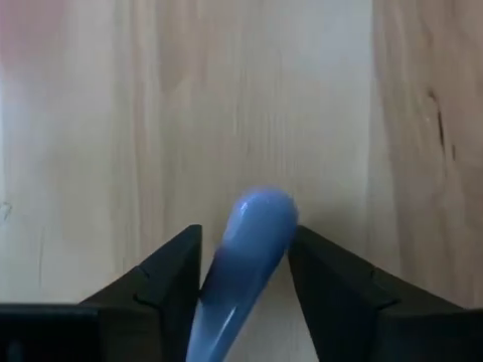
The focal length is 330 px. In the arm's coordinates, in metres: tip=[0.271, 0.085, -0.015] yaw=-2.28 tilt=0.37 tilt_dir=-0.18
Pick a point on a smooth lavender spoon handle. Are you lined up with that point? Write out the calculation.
Smooth lavender spoon handle: pixel (263, 220)
Going straight down, the gripper lands at: (251, 240)
Offset right in the picture: about 0.006 m
Offset up in the picture: about 0.010 m
Picture right, in the arm's axes = (cos(yaw), sin(yaw)) = (cos(-2.28), sin(-2.28)) = (-0.651, -0.759)
Picture up, in the arm's axes = (-sin(yaw), cos(yaw)) = (0.759, -0.651)
Move = offset right * picture right + offset up * picture up = 0.006 * (-0.651, -0.759) + 0.010 * (0.759, -0.651) = (0.004, -0.011) m
Target = tip + move = (0.271, 0.085) + (0.004, -0.011) = (0.275, 0.074) m
Distance to move = sqrt(0.004^2 + (-0.011)^2) = 0.012 m
Lined up (within 0.02 m)? 0.012 < 0.02, so yes
